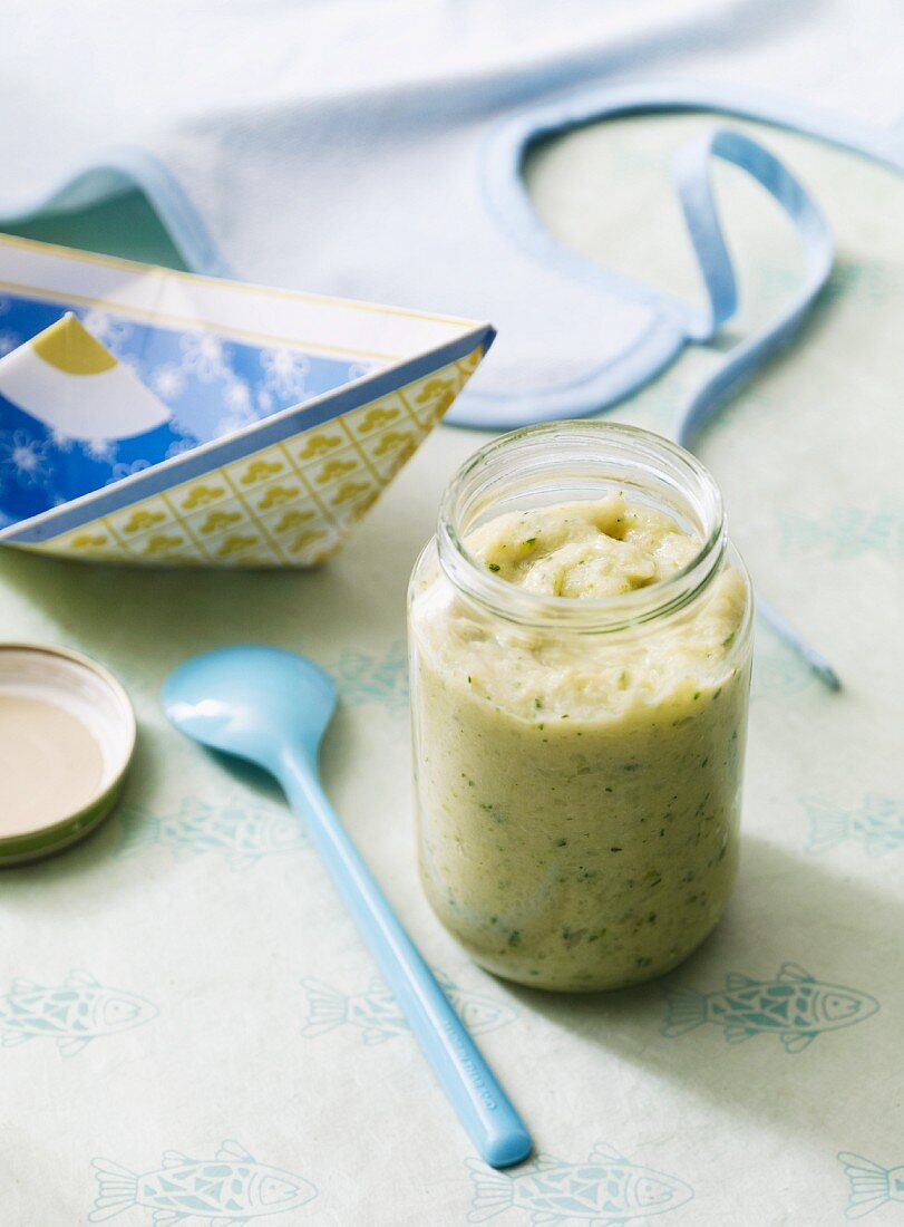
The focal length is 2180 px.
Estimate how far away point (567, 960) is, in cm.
40.6
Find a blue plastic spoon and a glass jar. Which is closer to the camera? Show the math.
Blue plastic spoon: pixel (289, 747), depth ≈ 44.9 cm
Glass jar: pixel (581, 722), depth ≈ 36.7 cm
Depths: 36.7 < 44.9
Closer to the camera: glass jar
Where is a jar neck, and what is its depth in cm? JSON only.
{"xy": [576, 481], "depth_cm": 40.8}
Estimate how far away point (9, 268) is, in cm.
52.2
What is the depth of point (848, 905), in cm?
43.0
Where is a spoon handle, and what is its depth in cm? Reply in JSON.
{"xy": [412, 979], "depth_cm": 41.0}
